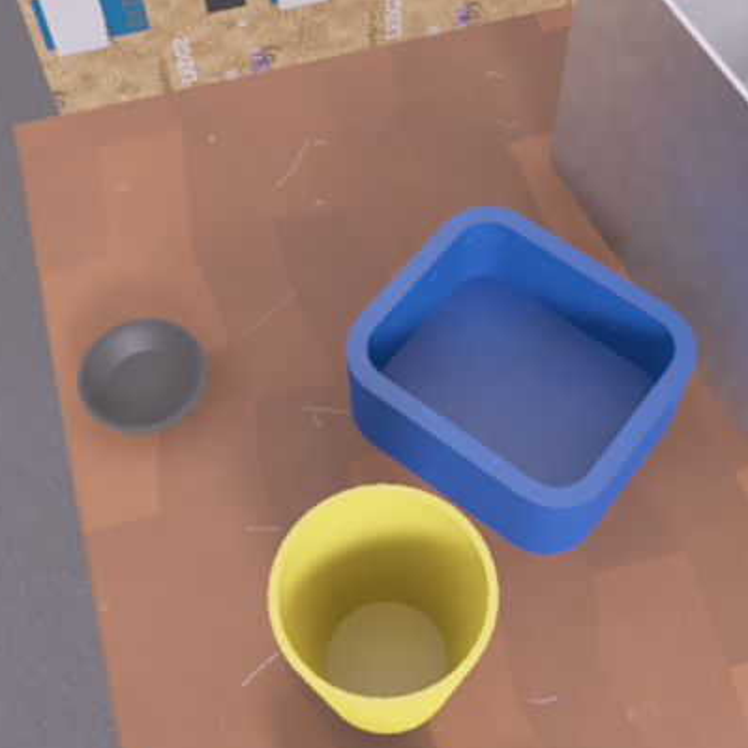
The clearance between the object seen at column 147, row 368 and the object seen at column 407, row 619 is 107 mm.
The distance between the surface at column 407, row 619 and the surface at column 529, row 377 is 123 mm.
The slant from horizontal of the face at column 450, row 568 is 83 deg.
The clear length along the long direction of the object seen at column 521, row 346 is 108 mm.
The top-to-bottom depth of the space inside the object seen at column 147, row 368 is 12 mm.
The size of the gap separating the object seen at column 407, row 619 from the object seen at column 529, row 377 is 38 mm.
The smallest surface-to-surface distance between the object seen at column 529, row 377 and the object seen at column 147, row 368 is 63 mm.
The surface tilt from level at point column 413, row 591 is 82 deg.
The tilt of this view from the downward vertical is 28 deg.
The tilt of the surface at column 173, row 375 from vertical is 90 deg.
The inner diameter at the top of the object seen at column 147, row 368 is 54 mm.
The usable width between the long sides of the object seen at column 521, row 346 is 92 mm.
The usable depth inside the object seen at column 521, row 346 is 45 mm.
